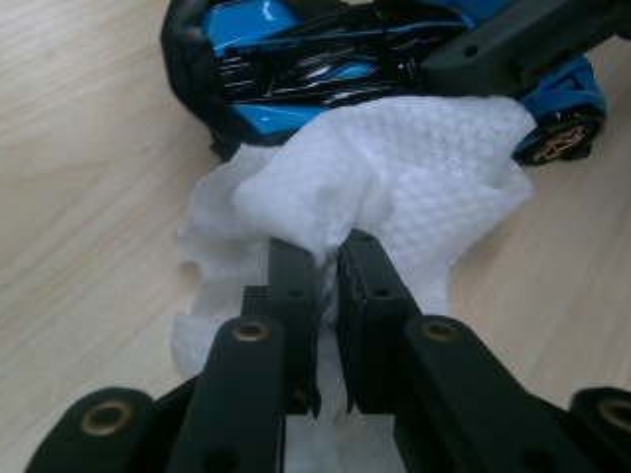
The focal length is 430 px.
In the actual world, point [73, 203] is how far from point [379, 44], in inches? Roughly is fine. My estimate is 4 in.
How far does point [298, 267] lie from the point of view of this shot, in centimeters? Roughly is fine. 8 cm from the camera.
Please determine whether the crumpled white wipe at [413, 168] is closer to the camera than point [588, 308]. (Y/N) Y
